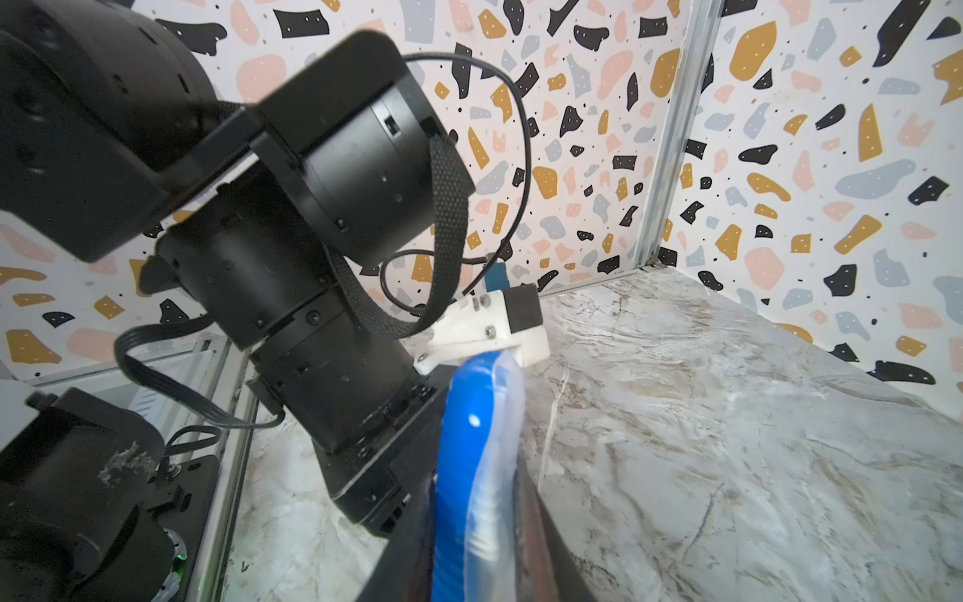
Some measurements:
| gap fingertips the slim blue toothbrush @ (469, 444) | 2.6 cm. |
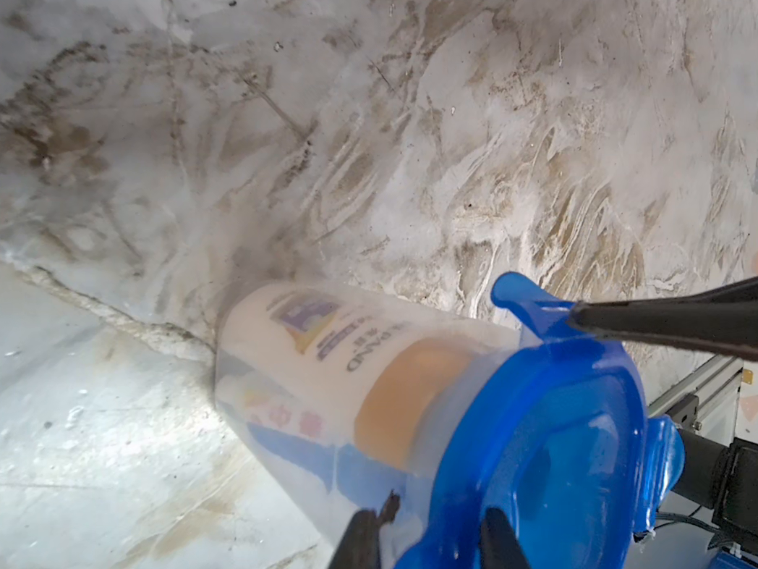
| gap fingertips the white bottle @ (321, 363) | 6.5 cm. |
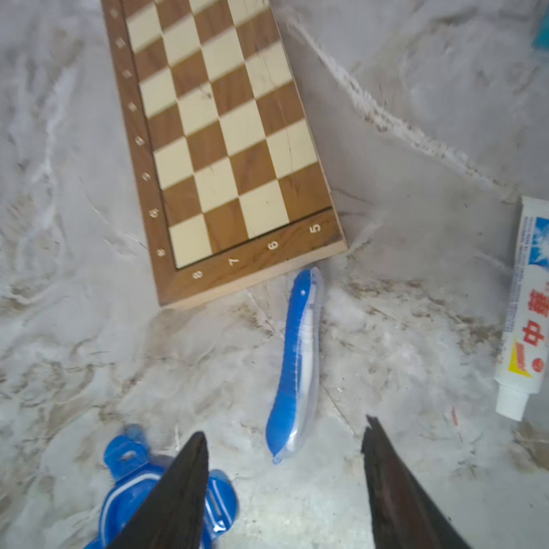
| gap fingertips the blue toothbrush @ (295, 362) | 8.7 cm. |
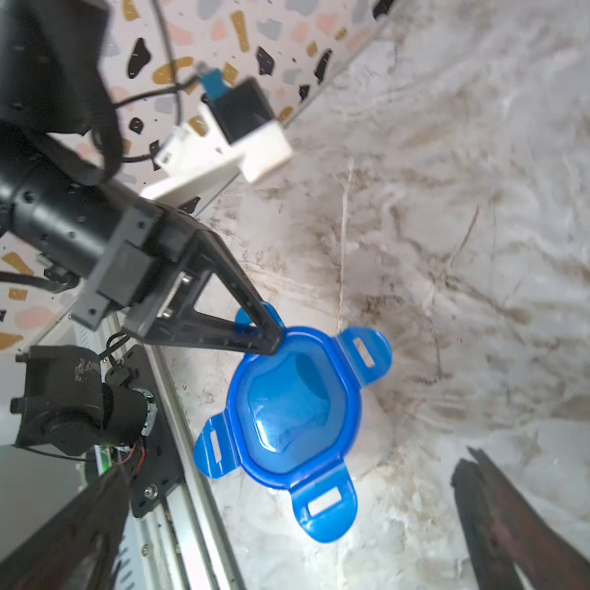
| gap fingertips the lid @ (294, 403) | 9.6 cm. |
